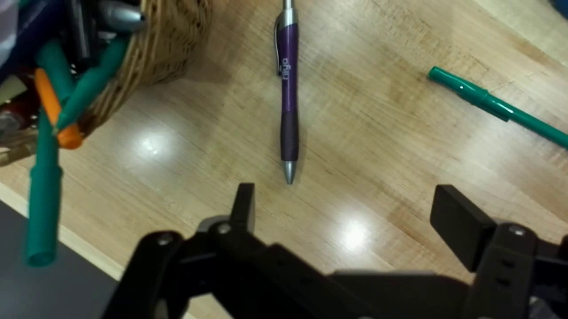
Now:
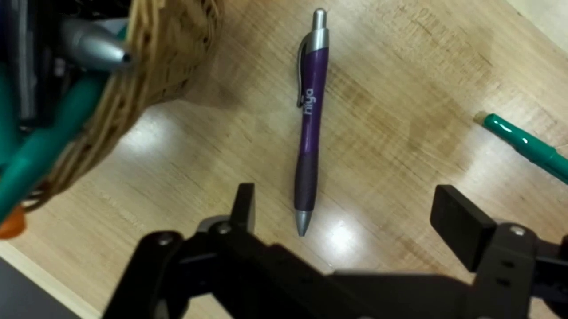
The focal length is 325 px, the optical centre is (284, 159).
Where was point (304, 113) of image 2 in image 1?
[283, 79]
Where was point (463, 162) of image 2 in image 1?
[417, 110]
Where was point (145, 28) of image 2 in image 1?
[153, 1]
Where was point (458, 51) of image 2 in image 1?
[402, 18]
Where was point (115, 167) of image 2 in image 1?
[132, 141]
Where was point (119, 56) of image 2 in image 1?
[137, 17]
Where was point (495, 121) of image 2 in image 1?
[438, 72]
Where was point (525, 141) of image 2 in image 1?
[463, 86]
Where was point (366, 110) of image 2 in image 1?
[333, 73]
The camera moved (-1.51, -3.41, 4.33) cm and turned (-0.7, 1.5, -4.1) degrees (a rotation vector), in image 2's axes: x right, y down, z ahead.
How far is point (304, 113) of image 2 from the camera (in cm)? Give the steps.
Same point in image 1: (283, 79)
Lens distortion: small
Corrected for the turn = (283, 79) rotated by (0.7, -1.5, 4.1) degrees = (280, 75)
Disparity in y = 75 - 113 = -38 px
Pixels from centre = 75 - 159 = -84 px
Depth = (focal length * move down - pixels from centre * move ahead) / disparity = (325 * (-3.41) - (-84) * 4.33) / (-38) = (-1108.25 - (-363.72)) / (-38) = -744.53 / (-38) = 19.6 cm
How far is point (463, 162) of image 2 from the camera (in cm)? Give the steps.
Same point in image 1: (417, 110)
Lens distortion: small
Corrected for the turn = (417, 110) rotated by (0.7, -1.5, 4.1) degrees = (411, 116)
Disparity in x = 411 - 463 = -52 px
Pixels from centre = 411 - 284 = 127 px
Depth = (focal length * move right - pixels from centre * move ahead) / disparity = (325 * (-1.51) - 127 * 4.33) / (-52) = (-490.75 - 549.91) / (-52) = -1040.66 / (-52) = 20.0 cm
